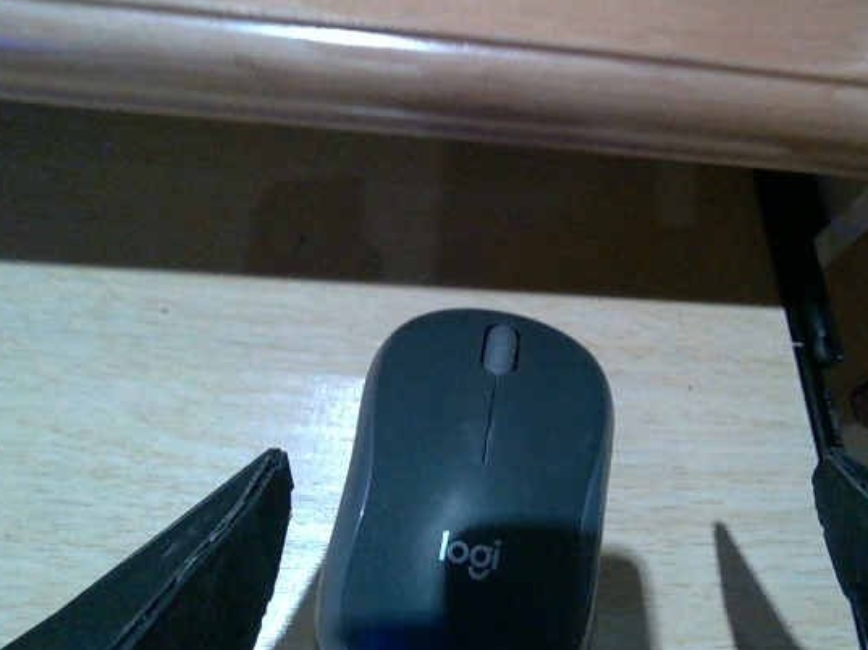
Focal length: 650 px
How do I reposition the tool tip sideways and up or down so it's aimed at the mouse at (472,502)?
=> 0.5 inches left; 0.5 inches down
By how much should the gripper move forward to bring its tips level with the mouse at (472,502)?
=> 0.3 inches
